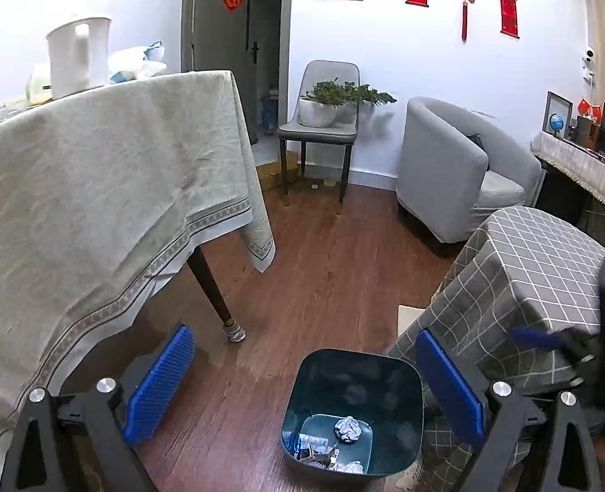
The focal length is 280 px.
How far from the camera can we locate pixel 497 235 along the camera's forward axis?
0.37m

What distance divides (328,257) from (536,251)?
88.3 centimetres

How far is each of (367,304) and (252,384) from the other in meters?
0.48

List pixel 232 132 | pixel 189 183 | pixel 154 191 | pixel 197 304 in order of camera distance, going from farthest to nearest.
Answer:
1. pixel 197 304
2. pixel 232 132
3. pixel 189 183
4. pixel 154 191

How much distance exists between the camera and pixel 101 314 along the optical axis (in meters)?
0.26

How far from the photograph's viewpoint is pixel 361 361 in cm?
48.0

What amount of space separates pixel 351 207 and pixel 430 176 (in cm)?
54.0

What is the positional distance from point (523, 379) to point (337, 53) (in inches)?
71.48

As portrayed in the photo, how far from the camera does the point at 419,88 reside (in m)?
1.41

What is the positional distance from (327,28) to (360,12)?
9.48 inches

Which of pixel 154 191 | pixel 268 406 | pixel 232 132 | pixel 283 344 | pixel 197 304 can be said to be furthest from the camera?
pixel 197 304

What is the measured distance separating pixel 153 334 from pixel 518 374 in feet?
3.13

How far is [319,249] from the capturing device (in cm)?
122.6

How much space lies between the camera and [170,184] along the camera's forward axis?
349mm

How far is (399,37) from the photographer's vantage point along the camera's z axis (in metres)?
1.27

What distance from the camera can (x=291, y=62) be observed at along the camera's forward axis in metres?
1.53

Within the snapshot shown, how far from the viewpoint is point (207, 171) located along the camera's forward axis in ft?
1.37

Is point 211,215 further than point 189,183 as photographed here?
Yes

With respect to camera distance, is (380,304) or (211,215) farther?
(380,304)

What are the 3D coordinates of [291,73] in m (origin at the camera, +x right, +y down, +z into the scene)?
(-0.072, -1.127, 1.579)

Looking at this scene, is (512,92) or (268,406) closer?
(268,406)

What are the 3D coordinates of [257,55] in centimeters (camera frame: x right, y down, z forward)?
(-44.2, -188.4, 227.9)

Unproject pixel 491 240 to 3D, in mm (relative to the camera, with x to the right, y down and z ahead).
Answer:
(291, -10, 358)
